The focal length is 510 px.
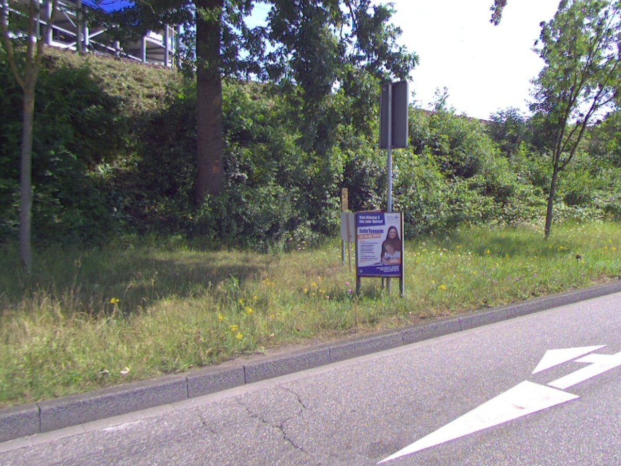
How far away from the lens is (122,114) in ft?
45.5

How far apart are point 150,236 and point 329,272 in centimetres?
418

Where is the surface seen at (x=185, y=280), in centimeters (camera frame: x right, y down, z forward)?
(-183, 67, 780)

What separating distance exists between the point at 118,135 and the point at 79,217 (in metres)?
3.52

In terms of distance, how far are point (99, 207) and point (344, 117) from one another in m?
5.76

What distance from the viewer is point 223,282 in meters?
7.88

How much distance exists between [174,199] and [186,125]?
3503mm

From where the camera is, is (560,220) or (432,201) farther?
(560,220)

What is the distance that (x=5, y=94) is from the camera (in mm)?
11978

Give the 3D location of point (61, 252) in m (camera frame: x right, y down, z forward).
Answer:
(-4.10, 0.30, 8.87)

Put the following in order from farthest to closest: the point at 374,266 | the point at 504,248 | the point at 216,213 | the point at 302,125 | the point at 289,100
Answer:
the point at 504,248, the point at 216,213, the point at 289,100, the point at 302,125, the point at 374,266

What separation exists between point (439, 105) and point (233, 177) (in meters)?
12.0

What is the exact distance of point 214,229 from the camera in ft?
38.5

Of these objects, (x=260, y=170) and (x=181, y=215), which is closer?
(x=181, y=215)

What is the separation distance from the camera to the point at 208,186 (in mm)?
12582

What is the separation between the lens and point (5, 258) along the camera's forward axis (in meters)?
8.36

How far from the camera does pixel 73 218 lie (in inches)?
382

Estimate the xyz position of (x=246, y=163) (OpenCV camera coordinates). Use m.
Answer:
(-1.76, -1.88, 14.41)

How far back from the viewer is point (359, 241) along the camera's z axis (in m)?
7.17

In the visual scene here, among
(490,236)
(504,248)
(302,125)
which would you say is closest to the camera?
(302,125)

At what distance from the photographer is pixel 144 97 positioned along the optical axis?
18.1 m

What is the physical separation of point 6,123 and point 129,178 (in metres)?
3.23

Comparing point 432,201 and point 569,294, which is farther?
point 432,201
